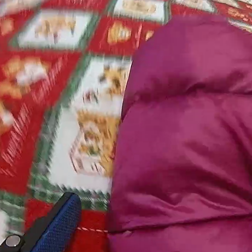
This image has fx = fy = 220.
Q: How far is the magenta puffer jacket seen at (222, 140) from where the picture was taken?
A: About 91 mm.
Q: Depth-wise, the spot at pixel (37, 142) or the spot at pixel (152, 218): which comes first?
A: The spot at pixel (152, 218).
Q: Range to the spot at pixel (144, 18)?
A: About 277 mm.
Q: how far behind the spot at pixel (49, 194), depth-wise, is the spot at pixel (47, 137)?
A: About 25 mm.
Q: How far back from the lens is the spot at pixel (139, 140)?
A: About 107 mm.
